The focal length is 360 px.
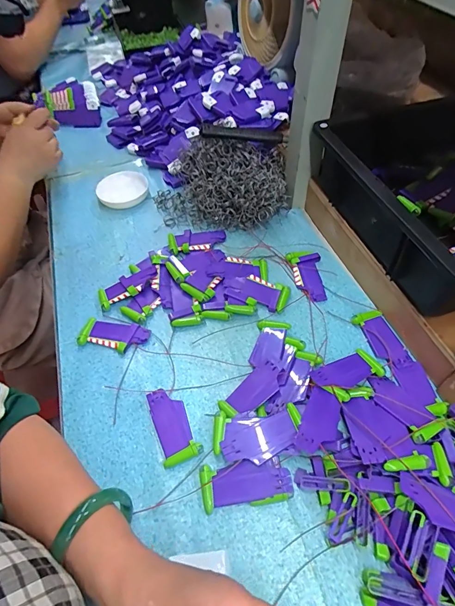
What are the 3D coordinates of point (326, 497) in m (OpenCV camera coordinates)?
(0.098, 0.191, 0.356)

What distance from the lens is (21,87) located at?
1068 mm

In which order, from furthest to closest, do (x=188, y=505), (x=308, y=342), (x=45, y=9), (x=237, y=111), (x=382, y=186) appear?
(x=45, y=9) → (x=237, y=111) → (x=308, y=342) → (x=382, y=186) → (x=188, y=505)

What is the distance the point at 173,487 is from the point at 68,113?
84.8 centimetres

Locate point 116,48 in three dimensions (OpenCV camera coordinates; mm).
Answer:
(-349, -800, 1134)

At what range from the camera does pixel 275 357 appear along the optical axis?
0.441m

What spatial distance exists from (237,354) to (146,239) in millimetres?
264

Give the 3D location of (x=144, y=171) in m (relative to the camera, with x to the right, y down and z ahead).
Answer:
(-0.165, -0.261, 0.715)

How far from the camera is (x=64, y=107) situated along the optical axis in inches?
33.35

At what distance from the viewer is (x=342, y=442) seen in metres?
0.389

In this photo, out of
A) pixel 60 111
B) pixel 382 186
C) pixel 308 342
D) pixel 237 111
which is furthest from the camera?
pixel 60 111

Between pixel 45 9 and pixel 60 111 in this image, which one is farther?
pixel 45 9

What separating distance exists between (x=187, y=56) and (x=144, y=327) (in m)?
0.683

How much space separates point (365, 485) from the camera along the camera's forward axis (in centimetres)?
35.0

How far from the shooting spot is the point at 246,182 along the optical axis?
55.1 centimetres

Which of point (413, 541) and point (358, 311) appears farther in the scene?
point (358, 311)

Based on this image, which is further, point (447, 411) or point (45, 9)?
point (45, 9)

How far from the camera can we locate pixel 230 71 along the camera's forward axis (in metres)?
0.705

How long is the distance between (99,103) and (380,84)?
607 millimetres

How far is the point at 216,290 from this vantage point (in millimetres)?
509

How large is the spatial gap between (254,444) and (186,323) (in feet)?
0.603

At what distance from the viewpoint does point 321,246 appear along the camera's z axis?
0.561 meters

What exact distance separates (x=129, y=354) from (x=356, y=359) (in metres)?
0.284
